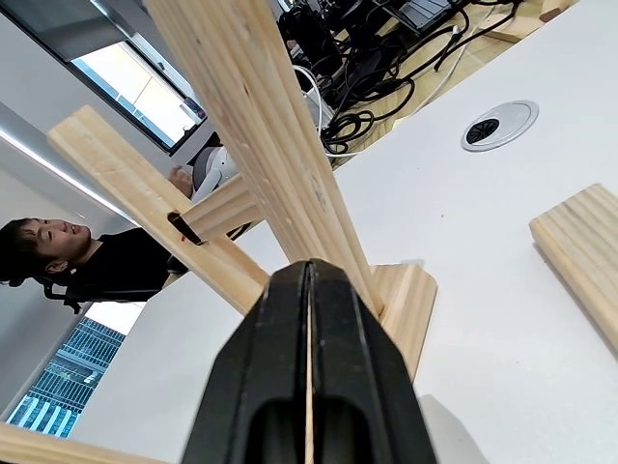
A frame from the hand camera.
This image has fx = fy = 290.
> Depth of point (500,86) from the viewer? (in cm)
27.8
> Between point (475,90) and point (585,428), how far is it? (in cm)
30.7
> Check whether the distance from the camera to point (410,209) is below 10 cm.
no
> distance from camera to point (475,90)? (in cm)
30.1
> What's the camera depth reading for point (585,428)? (in cm)
11.1
